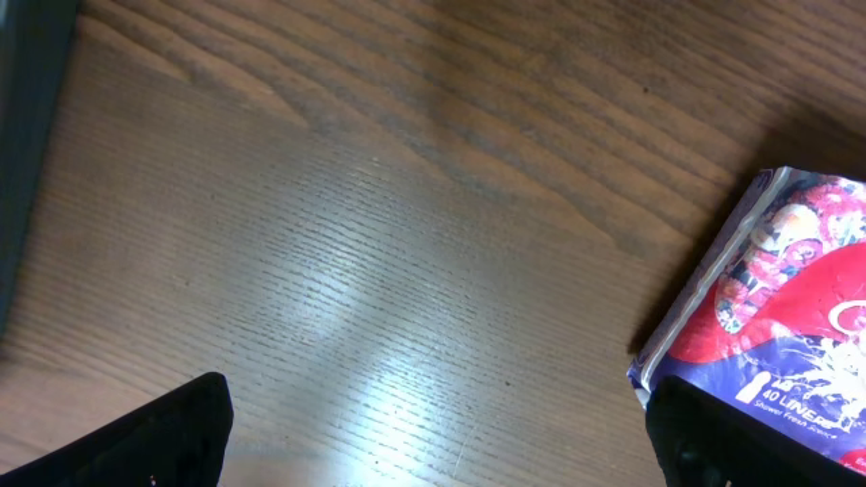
For the fingers to line up with the package located at (759, 337), the hand should shift 132 millimetres right.
The axial distance from the jaws to the package located at (759, 337) is 72 millimetres.
